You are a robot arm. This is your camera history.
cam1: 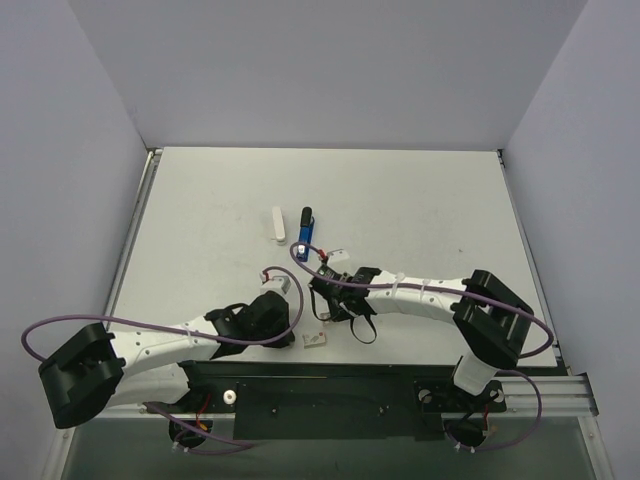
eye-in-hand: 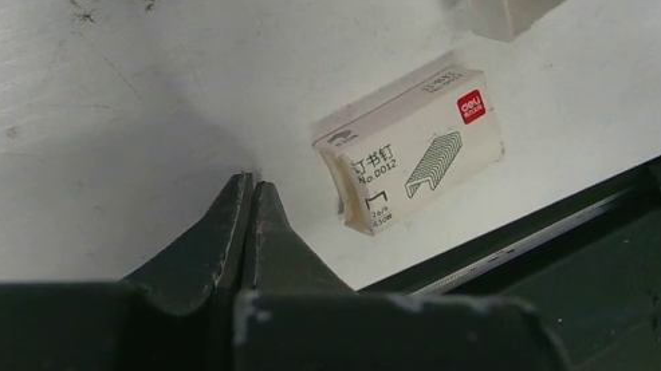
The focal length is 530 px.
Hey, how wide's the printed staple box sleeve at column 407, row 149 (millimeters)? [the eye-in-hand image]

Approximately 32 mm

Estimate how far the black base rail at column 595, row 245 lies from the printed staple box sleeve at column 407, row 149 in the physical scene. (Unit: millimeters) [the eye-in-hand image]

Approximately 145 mm

